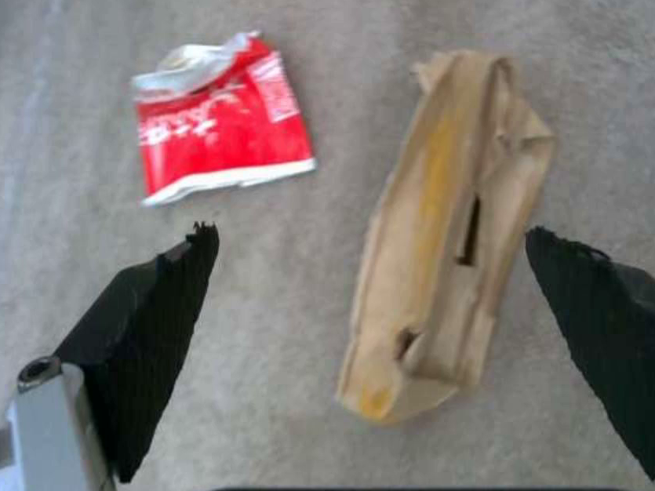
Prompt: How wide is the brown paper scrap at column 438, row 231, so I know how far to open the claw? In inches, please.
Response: 3.9 inches

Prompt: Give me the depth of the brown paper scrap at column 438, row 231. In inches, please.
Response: 8.4 inches

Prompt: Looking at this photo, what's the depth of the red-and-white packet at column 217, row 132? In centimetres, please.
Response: 32.0 centimetres

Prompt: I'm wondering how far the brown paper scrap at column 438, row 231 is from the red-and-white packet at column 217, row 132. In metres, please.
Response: 0.203 metres

